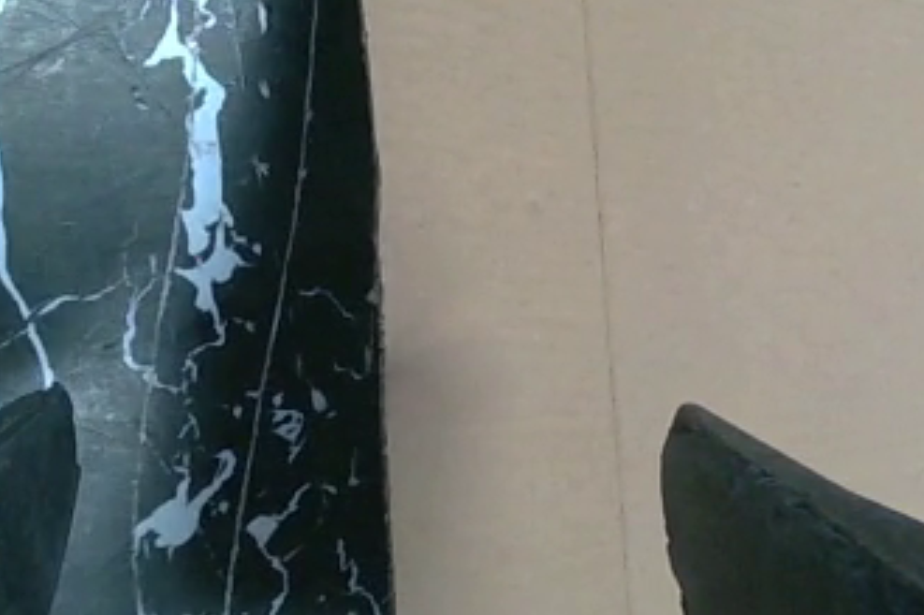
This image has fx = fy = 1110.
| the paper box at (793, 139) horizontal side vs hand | Right |
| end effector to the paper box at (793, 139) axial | 9.9 cm |
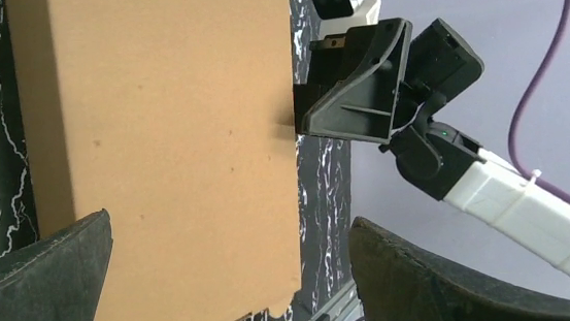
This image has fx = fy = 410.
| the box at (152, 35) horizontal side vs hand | Left |
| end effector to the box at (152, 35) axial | 13.3 cm |
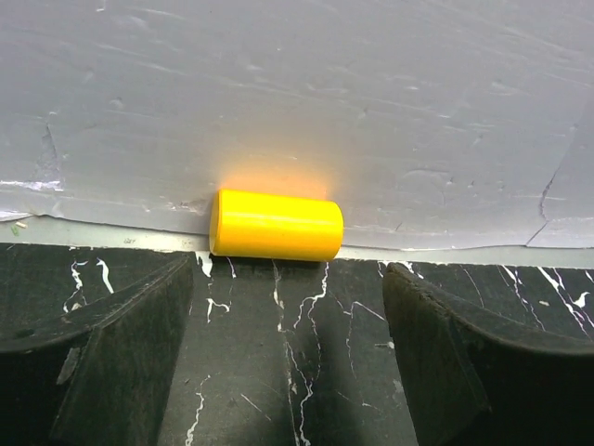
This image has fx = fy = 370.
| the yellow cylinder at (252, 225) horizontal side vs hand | Left |
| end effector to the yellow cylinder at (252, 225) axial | 2.0 cm |
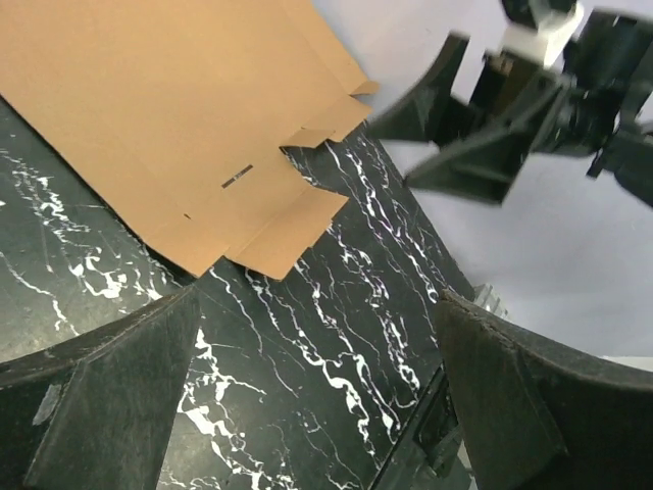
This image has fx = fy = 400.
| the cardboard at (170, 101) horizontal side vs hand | Left |
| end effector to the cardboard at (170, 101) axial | 32.8 cm |
